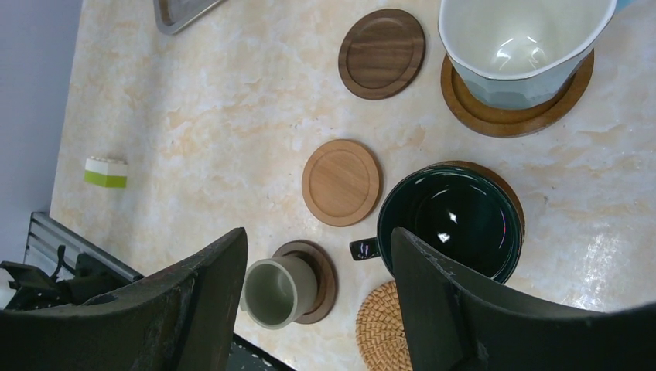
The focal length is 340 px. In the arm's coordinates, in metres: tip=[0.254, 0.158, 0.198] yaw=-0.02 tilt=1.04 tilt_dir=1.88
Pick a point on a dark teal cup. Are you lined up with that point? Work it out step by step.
Dark teal cup: pixel (454, 202)
Spot straight below the gripper: (386, 228)
Offset right in the image ~ 0.035 m
Offset up in the image ~ 0.021 m
Image right, in the arm's axes = (cos(yaw), sin(yaw)) = (cos(-0.02), sin(-0.02)) = (1.000, -0.020)
Image up, in the arm's axes = (-sin(yaw), cos(yaw)) = (0.020, 1.000)
Move = offset right * image right + offset up * image up = 0.035 * (1.000, -0.020) + 0.021 * (0.020, 1.000) = (0.035, 0.020) m
Target = tip + move = (0.254, 0.158) + (0.035, 0.020) = (0.289, 0.178) m
Distance to move = sqrt(0.035**2 + 0.020**2) = 0.040 m
Lined up (within 0.02 m)? 0.040 >= 0.02, so no
